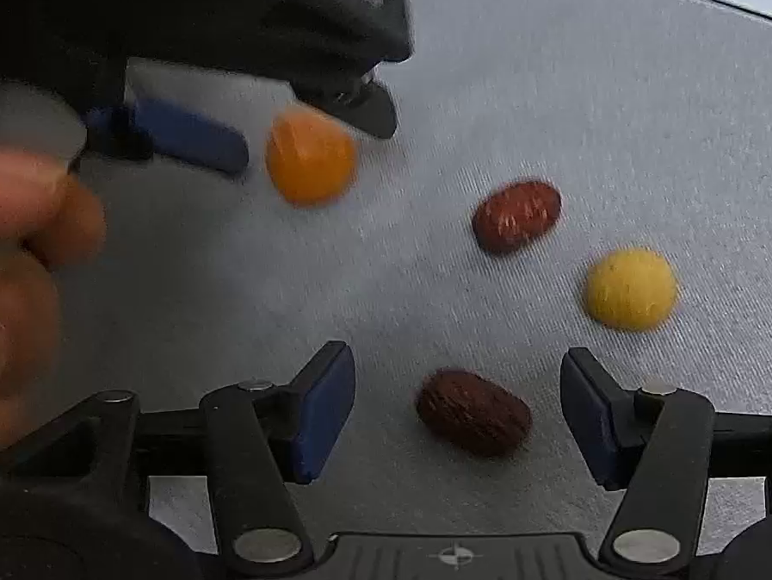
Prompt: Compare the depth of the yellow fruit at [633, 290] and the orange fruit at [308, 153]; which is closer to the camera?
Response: the yellow fruit

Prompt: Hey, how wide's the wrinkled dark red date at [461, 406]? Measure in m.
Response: roughly 0.021 m

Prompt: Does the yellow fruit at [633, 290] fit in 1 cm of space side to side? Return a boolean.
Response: false

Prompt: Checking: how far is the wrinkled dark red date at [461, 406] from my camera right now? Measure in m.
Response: roughly 0.174 m

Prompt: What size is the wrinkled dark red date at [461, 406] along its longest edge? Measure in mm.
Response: roughly 32 mm

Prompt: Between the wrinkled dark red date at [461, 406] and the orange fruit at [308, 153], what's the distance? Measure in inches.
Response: roughly 4.3 in

